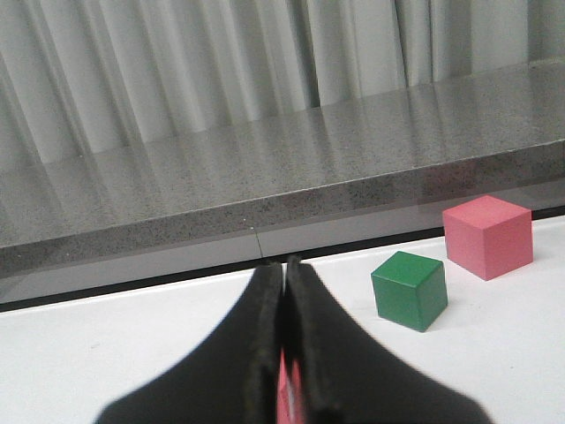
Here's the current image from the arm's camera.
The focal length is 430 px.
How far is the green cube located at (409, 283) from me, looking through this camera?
38.8 centimetres
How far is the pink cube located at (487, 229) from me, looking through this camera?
42.9 centimetres
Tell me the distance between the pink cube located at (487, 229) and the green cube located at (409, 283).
10.8 centimetres
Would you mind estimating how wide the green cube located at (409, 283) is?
7.4 centimetres
